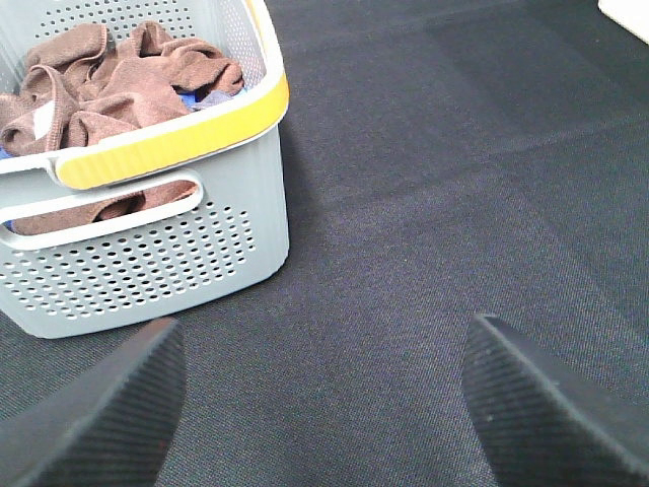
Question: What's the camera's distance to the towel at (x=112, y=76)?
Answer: 0.529 m

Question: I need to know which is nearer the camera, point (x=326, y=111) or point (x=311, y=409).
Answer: point (x=311, y=409)

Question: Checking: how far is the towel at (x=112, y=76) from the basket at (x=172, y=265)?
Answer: 0.273 m

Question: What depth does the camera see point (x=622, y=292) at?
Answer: 0.410 m

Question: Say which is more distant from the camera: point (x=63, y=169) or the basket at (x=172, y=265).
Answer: the basket at (x=172, y=265)

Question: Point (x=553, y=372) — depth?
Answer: 0.090 m

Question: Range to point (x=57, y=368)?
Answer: 0.388 m

